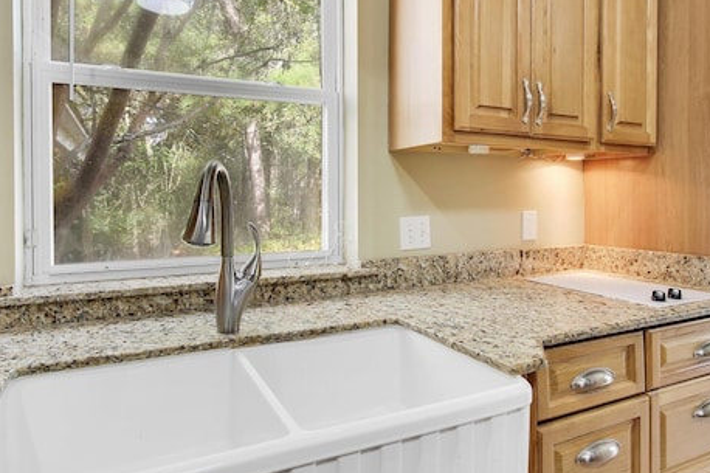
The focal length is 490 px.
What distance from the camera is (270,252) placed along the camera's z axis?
1610 mm

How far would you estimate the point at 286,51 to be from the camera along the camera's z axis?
1603 millimetres

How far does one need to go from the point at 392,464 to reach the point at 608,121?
4.59 ft

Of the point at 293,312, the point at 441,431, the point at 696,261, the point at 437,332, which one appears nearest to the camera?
the point at 441,431

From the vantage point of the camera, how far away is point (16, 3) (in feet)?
4.07

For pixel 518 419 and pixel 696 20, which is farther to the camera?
pixel 696 20

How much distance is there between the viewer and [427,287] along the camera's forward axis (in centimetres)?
171

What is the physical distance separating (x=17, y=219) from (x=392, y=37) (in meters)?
1.21

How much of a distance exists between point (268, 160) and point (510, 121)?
0.77 metres

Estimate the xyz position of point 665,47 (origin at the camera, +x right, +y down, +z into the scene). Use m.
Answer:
(1.13, -0.69, 1.71)

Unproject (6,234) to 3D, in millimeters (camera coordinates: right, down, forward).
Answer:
(-856, -7, 1242)

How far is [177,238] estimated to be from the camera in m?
1.48

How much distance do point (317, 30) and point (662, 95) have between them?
127cm

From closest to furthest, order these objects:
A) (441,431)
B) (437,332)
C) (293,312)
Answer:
(441,431) < (437,332) < (293,312)

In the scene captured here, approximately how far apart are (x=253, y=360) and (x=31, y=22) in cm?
105

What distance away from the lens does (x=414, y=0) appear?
1483mm

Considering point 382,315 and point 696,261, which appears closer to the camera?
point 382,315

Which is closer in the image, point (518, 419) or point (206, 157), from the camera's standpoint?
point (518, 419)

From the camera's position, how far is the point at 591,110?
1616 millimetres

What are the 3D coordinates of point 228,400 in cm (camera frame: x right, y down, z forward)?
(-28, 36, 112)

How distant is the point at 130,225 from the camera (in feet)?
4.67

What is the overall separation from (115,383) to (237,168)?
73cm

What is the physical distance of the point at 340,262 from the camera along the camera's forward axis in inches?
67.0
